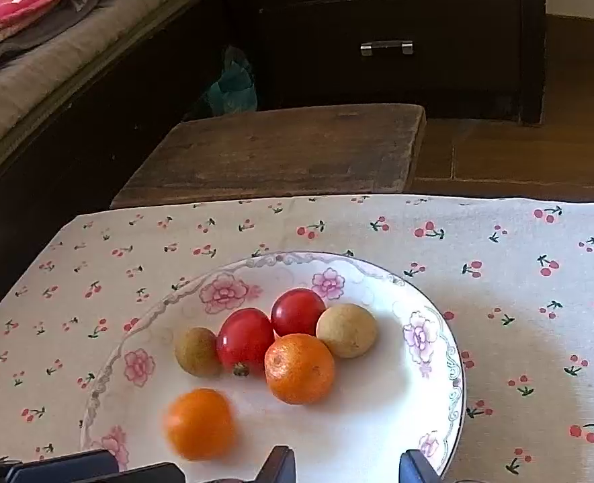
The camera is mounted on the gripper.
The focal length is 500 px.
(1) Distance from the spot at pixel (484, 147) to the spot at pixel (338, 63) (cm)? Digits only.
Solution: 31
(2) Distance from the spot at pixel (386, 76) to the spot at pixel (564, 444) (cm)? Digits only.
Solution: 81
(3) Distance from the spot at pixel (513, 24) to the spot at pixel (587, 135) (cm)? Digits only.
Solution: 26
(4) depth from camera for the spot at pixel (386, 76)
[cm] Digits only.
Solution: 89
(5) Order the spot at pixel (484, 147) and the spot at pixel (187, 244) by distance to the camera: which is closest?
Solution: spot at pixel (187, 244)
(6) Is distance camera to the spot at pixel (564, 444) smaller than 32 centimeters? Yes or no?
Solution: Yes.
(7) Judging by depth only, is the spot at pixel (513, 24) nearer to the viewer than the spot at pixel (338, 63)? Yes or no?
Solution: Yes.
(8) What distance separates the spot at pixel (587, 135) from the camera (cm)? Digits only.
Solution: 83
